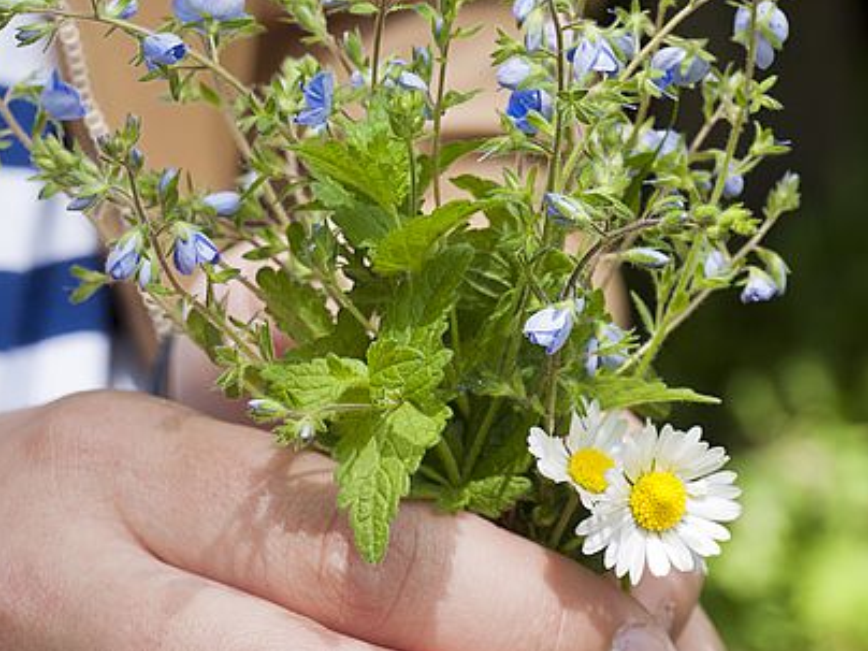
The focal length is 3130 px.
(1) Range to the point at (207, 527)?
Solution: 45.0cm
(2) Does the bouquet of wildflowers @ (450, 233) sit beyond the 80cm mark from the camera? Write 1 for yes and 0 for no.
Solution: 0
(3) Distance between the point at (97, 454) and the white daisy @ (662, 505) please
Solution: 8.2cm
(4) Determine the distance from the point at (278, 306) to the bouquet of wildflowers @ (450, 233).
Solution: 2.7cm
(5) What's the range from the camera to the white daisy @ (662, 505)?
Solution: 45.3cm
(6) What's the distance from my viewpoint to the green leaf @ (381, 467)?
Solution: 43.4cm
